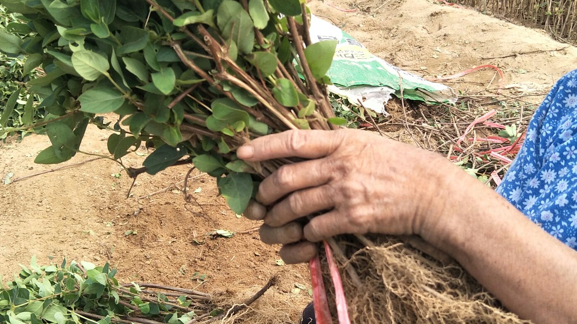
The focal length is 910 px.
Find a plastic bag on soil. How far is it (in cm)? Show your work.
Location: (370, 73)
Edge pixels: (311, 37), (447, 100)
Size in the image = √((447 - 311)² + (100 - 37)²) = 150 px
Real size ≈ 40.3 cm
Depth = focal length · real size / size in the image = 910 · 40.3 / 150 = 244.5 cm
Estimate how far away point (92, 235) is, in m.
1.917
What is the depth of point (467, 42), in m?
2.837
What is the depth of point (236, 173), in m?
1.248
